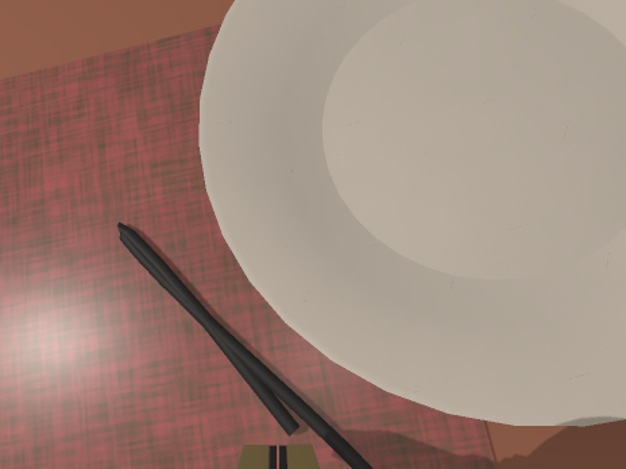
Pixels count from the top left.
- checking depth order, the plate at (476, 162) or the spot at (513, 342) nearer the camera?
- the spot at (513, 342)
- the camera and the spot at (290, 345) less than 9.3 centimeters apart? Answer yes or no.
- no
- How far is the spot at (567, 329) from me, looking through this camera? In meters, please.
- That's 0.155 meters.
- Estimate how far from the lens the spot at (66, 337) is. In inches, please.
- Roughly 6.9 inches from the viewpoint.
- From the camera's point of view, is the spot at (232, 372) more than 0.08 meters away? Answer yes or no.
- yes
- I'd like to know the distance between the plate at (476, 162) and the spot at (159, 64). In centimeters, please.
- 15.8 centimeters
